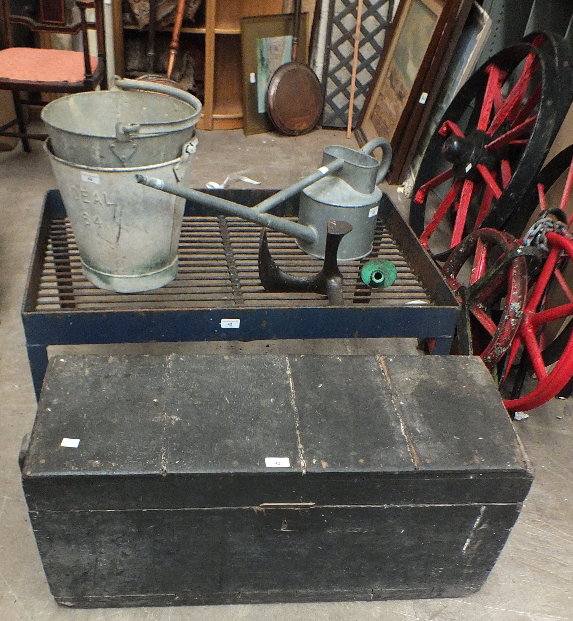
Question: Determine whether the black painted wooden trunk or the second galvanised bucket at (125, 221) is larger by longest dimension.
Answer: the black painted wooden trunk

Question: Determine whether the blue painted metal frame at (248, 317) or the galvanised bucket at (121, 126) is larger by longest dimension.
Answer: the blue painted metal frame

Question: How long would a straight line from the metal grid top at (217, 272) to the metal chain at (542, 230) be? (Unit: feet)
Answer: about 2.3 feet

Question: Tell me how far into the scene the blue painted metal frame at (248, 317) sits, measured from the camera. (Unit: feet)
Answer: about 5.5 feet

Question: How far from the camera would you say the second galvanised bucket at (125, 221) is? (Unit: feet)
Answer: about 5.5 feet

Question: Which is the far one, the metal chain or the galvanised bucket at (121, 126)?
Answer: the metal chain

